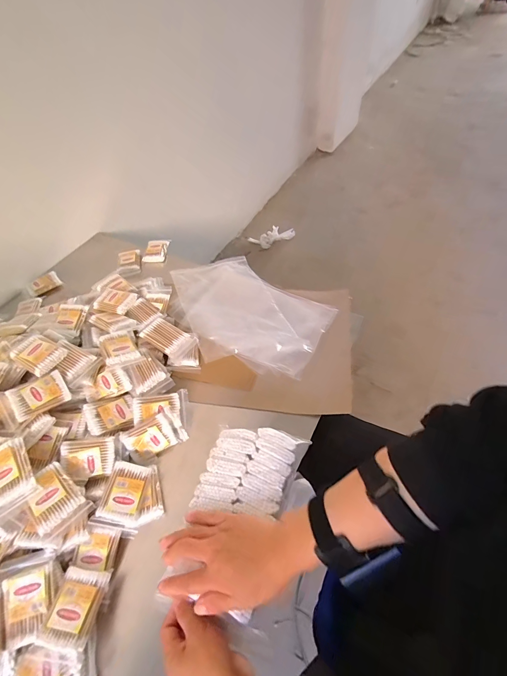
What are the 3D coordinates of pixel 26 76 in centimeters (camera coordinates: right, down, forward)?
(-103.9, -119.9, 144.8)

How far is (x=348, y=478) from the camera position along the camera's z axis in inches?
12.54

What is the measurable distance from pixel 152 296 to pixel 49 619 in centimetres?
53.0

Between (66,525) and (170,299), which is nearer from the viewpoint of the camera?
(66,525)

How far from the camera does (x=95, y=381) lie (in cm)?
53.9

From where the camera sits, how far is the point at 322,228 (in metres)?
1.69

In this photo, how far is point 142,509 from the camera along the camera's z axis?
0.45m

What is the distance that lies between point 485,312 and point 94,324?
144.9 cm

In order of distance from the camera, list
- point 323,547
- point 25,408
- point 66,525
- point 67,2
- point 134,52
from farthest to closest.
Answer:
point 134,52 → point 67,2 → point 25,408 → point 66,525 → point 323,547

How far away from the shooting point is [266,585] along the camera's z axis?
308 millimetres

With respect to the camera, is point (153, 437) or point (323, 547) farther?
point (153, 437)

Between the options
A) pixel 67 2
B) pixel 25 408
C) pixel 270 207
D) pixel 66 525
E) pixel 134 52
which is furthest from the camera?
pixel 270 207

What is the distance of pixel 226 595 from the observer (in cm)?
31.9

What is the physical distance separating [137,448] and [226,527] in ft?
0.70

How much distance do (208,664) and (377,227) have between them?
186.9cm

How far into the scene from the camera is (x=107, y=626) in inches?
15.72

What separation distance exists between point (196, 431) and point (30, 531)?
0.25 meters

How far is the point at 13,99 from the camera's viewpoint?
1482mm

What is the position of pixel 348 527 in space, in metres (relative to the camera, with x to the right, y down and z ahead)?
(0.091, 0.181, 0.302)

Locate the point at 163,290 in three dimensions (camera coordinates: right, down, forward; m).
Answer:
(-0.199, -0.105, 0.699)

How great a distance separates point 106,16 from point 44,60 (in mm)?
381

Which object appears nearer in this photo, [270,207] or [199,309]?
[199,309]

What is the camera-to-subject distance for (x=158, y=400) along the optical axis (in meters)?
0.54
